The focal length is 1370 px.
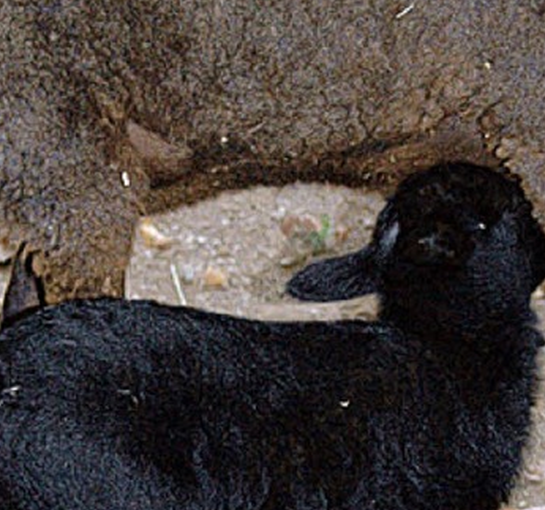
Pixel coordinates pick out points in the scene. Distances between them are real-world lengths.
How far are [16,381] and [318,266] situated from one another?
986 millimetres

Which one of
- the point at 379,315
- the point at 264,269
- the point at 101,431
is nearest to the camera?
the point at 101,431

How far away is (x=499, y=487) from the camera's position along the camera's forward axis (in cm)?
341

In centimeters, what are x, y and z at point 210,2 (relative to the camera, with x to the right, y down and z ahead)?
(-16, -66, 358)

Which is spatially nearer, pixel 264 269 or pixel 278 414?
pixel 278 414

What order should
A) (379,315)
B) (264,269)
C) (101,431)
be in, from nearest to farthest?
(101,431)
(379,315)
(264,269)

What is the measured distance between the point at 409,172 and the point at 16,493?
1.53m

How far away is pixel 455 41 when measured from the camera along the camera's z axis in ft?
11.6

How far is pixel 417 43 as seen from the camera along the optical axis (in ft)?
11.7

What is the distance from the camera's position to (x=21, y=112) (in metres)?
3.58

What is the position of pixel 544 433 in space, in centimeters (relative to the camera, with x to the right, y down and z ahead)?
(90, 59, 463)

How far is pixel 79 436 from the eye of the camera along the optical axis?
9.51ft

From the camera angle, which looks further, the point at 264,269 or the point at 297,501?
the point at 264,269

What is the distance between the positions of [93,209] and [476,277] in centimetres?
103

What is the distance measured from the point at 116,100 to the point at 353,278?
0.80 meters

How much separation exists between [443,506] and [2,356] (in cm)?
110

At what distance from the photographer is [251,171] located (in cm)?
395

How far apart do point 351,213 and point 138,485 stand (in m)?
2.52

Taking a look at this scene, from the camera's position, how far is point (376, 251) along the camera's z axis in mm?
3525

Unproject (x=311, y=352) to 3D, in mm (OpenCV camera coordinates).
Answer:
(90, 224, 3174)

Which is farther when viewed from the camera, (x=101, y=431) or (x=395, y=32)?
(x=395, y=32)

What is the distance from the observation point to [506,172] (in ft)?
12.2

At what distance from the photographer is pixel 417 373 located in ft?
10.7
